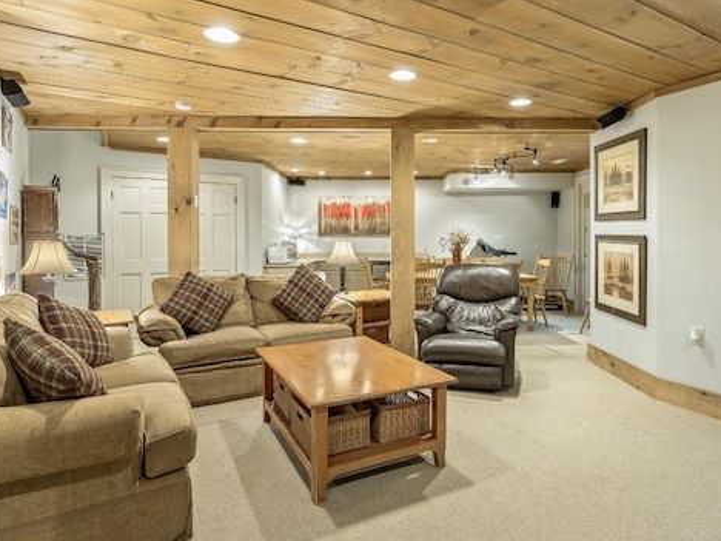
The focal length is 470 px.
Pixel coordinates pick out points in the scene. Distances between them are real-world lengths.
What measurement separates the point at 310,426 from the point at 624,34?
8.37 ft

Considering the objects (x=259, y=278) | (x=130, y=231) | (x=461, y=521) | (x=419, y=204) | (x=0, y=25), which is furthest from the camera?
(x=419, y=204)

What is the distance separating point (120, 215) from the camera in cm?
557

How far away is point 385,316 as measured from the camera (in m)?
4.72

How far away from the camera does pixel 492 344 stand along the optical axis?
11.7 feet

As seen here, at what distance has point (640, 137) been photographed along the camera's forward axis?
3.48m

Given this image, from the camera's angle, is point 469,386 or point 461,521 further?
point 469,386

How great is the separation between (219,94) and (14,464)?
2.71 metres

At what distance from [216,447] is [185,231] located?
2.12 meters

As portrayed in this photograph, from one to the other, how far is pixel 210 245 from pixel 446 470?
15.5 ft

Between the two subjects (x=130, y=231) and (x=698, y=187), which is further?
(x=130, y=231)

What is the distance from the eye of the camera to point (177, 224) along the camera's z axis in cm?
424

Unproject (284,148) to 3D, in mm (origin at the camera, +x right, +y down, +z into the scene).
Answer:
(-909, -1474, 5702)

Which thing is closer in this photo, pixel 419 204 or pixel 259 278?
pixel 259 278

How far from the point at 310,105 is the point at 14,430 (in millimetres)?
2939

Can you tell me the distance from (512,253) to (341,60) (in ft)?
19.4

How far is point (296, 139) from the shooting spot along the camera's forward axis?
17.0 ft

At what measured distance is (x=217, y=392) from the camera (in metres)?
3.53

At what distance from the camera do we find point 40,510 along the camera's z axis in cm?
168

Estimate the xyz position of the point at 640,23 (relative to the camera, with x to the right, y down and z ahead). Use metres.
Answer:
(1.38, -1.22, 2.22)

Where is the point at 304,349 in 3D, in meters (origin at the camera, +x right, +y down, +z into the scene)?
(-0.36, 0.50, 3.11)

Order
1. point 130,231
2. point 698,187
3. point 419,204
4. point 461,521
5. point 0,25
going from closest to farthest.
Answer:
point 461,521
point 0,25
point 698,187
point 130,231
point 419,204

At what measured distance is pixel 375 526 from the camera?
6.60ft
